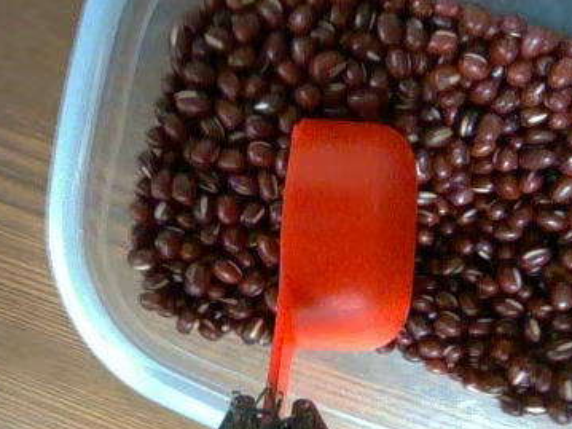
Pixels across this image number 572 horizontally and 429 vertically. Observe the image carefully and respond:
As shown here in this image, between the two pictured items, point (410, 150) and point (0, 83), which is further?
point (0, 83)

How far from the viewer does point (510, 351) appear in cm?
13.1

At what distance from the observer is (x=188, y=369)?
0.192 metres

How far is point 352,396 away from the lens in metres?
0.182

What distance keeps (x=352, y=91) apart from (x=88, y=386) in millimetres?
156

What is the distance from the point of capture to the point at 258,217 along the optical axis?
0.127m

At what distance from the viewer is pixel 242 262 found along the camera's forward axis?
12.9 centimetres

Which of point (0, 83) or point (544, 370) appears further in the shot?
point (0, 83)

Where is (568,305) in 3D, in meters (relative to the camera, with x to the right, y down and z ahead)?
(0.070, 0.022, 0.127)

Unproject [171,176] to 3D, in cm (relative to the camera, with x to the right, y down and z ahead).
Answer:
(-2.9, -1.0, 13.0)

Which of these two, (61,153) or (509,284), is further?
(61,153)

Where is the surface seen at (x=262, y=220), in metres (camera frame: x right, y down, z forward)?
(-0.006, 0.002, 0.128)

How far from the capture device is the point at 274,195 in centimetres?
12.7

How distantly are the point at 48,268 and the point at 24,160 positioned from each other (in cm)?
4.3

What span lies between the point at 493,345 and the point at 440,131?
0.187 feet

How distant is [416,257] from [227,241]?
0.048 m

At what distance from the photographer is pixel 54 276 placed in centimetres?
19.9

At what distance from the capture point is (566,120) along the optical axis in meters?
0.119

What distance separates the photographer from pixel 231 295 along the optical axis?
13.1 centimetres

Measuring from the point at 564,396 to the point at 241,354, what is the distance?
0.105 metres

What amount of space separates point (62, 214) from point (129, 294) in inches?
1.54
